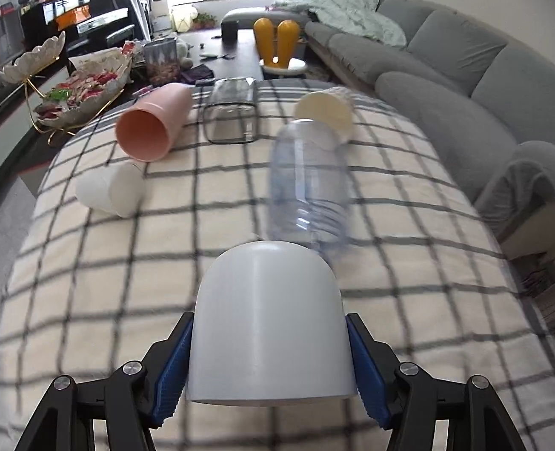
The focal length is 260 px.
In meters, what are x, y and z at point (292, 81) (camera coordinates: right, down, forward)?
(0.029, -0.271, 0.439)

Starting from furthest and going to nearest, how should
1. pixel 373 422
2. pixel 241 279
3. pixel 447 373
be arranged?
pixel 447 373
pixel 373 422
pixel 241 279

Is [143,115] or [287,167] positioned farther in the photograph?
[143,115]

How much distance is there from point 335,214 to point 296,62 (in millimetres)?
1306

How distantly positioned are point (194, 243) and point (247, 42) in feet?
3.949

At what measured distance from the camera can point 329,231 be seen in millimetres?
181

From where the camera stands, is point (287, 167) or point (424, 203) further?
point (424, 203)

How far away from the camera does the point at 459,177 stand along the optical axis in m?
0.571

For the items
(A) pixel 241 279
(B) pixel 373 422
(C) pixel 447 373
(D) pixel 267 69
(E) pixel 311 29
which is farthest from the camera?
(E) pixel 311 29

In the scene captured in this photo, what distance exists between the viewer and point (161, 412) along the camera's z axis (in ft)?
0.185

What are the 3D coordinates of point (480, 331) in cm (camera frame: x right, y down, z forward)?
(19.3, 9.3, 17.6)

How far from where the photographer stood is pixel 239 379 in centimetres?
6.9

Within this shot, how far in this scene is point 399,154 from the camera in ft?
1.060

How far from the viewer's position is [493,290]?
0.203m

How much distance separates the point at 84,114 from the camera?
42.5 cm

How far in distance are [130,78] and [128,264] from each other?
2.432 feet

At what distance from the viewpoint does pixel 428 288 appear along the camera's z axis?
0.668 feet

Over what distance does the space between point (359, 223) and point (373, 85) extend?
3.367ft

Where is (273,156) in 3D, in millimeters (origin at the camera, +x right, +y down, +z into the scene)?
(-4, -61, 224)

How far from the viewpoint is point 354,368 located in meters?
0.084

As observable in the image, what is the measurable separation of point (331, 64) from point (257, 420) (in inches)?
72.39

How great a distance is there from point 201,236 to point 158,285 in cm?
5.7

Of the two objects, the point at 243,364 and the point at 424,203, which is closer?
the point at 243,364
